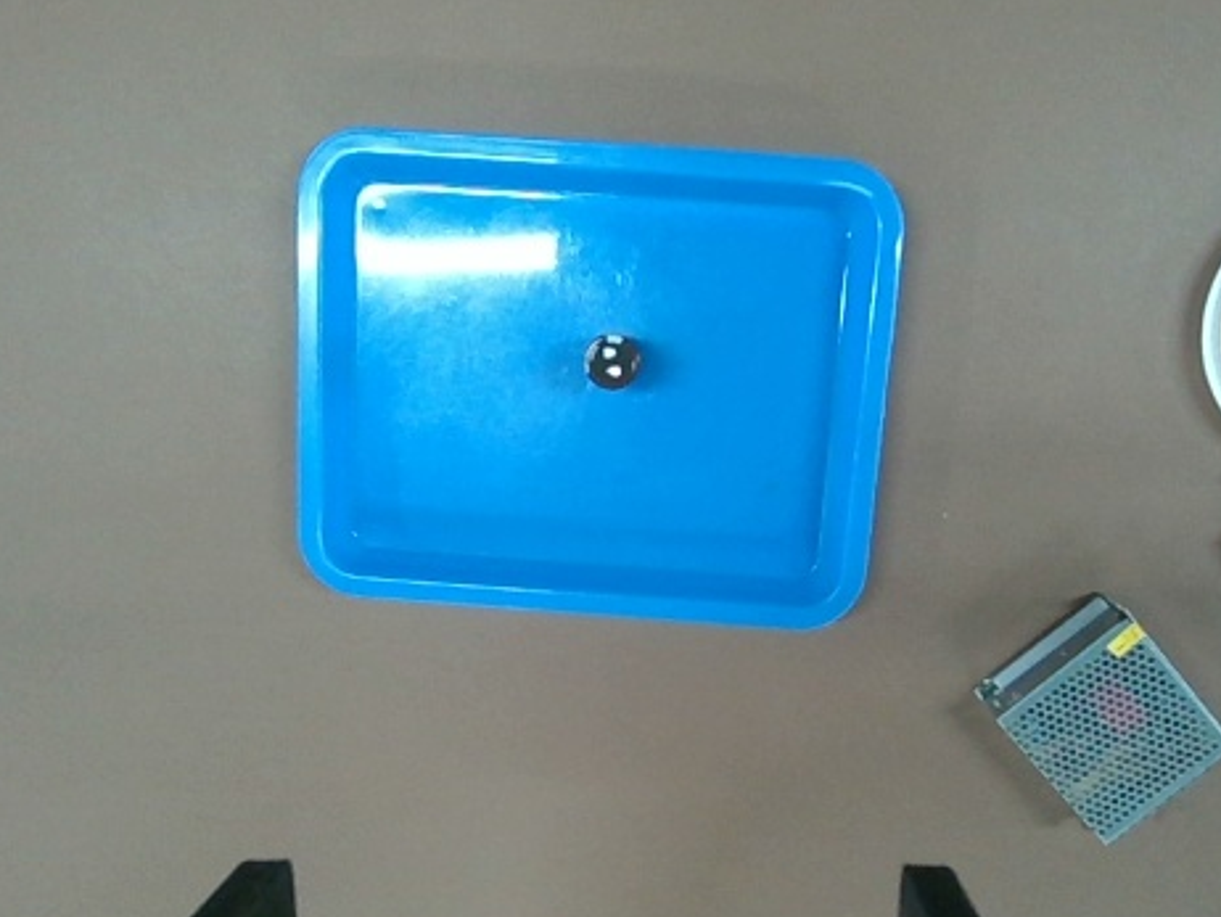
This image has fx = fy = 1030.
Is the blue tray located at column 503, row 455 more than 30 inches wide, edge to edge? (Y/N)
N.
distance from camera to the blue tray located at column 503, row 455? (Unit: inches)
24.3 inches.
